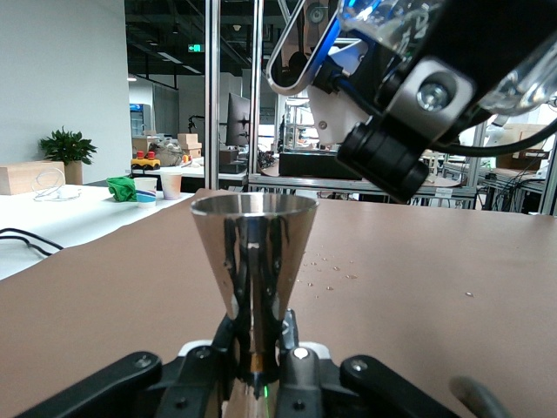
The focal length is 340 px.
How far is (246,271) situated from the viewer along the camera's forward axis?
11.1 cm

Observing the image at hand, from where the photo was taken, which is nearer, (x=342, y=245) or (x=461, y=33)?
(x=461, y=33)

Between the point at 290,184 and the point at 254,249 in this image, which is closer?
the point at 254,249

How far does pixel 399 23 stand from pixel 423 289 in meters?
0.436

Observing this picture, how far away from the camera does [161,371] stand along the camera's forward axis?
11.2 centimetres

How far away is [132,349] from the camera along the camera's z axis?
342 millimetres

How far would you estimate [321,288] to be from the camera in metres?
0.501

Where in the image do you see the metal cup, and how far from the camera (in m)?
(252, 248), 0.107 m

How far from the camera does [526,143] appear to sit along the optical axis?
0.200 meters

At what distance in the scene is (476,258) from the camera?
0.664 m

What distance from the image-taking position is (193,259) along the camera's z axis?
0.592 meters

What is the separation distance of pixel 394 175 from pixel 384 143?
0.017m

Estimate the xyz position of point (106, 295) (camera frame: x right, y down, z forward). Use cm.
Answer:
(-23.4, 11.1, 45.0)

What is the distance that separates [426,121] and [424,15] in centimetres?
5.6

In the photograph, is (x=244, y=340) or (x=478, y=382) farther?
(x=478, y=382)

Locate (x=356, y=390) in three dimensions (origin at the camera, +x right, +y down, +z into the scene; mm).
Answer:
(23, 55, 103)

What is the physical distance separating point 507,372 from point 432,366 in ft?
0.240

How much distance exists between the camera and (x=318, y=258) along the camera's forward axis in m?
0.631
